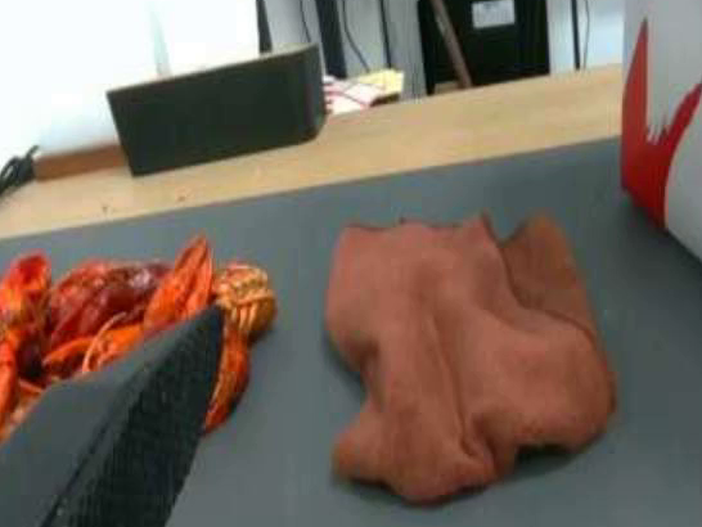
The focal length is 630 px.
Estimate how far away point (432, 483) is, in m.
0.25
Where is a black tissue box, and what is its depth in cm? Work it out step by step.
Pixel: (256, 104)
Opposite edges: (118, 136), (321, 89)
Apparent span = √((321 - 118)² + (136 - 89)²) = 208 px
Physical span ≈ 23.9 cm
Depth = focal length · physical span / apparent span = 630 · 23.9 / 208 = 72.4 cm
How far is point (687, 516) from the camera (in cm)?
22.6
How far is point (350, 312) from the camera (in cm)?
32.7
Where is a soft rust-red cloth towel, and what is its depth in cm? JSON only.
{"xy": [467, 333], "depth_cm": 28.6}
